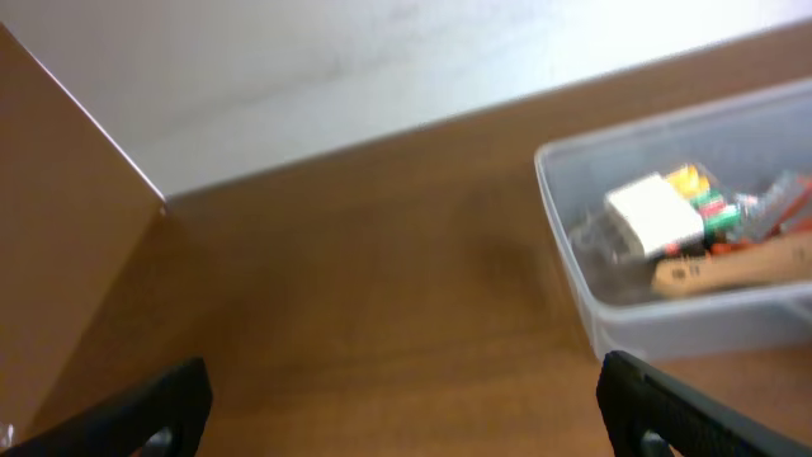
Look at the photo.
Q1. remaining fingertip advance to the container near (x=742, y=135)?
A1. 29.9cm.

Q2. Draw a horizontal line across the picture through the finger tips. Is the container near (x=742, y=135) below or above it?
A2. Above.

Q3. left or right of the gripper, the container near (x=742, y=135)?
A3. Right.

